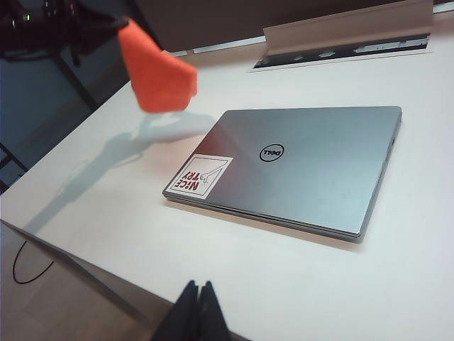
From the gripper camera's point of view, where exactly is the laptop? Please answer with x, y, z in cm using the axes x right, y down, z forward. (10.1, 0.1, 45.1)
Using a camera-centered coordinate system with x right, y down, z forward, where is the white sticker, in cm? (-5.0, 0.7, 53.8)
